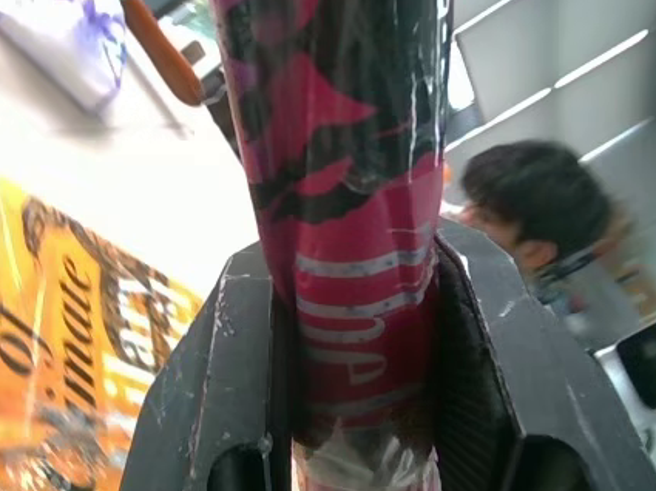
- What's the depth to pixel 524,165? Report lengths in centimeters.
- That's 92.6 centimeters.
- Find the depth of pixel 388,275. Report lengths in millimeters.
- The camera is 64 millimeters from pixel 388,275.
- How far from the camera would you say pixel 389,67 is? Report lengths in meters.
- Estimated at 0.055 meters.
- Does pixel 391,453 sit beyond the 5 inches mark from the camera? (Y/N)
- N
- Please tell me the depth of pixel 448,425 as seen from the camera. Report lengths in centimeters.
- 7.3 centimeters.
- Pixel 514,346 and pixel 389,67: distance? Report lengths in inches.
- Around 1.2 inches.
